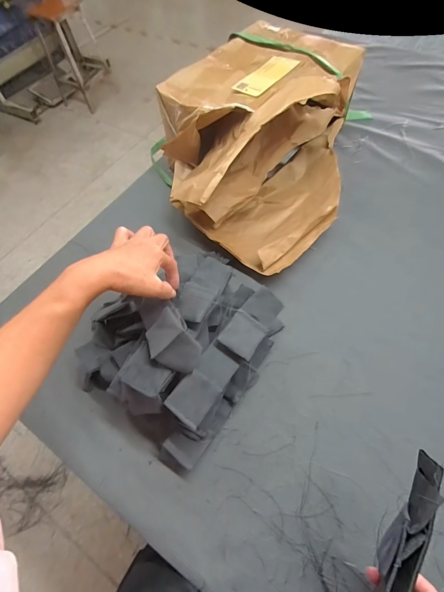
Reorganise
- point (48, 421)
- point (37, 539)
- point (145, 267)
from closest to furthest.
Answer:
point (145, 267), point (48, 421), point (37, 539)

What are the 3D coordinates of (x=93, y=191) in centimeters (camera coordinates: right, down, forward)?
(-79.5, -64.7, 193.7)

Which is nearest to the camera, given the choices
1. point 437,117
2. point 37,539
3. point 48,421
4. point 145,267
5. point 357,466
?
point 145,267

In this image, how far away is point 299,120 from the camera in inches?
22.02

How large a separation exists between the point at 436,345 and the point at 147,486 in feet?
1.407

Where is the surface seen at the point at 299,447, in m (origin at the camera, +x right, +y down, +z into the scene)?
(0.098, 0.192, 0.397)

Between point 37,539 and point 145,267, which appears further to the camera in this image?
point 37,539

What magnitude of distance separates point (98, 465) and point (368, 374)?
0.378 m

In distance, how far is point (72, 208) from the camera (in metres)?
1.897

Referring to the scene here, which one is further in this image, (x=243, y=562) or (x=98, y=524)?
(x=98, y=524)

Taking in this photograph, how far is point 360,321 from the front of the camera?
46.9 centimetres

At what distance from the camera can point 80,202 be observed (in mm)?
1906

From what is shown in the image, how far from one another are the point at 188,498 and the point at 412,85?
1052 mm

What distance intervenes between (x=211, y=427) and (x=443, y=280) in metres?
0.423

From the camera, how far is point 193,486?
1.256 feet

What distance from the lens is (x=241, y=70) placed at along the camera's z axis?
0.587 meters

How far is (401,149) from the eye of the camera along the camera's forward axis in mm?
676

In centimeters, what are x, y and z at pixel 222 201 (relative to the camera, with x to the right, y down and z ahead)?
(0.0, -16.0, 52.9)

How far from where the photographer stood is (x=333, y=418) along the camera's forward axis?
1.358 ft

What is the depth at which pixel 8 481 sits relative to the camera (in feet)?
3.894

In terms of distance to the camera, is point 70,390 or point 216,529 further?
point 70,390

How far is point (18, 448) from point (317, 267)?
4.534 feet

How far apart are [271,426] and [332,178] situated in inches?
17.27
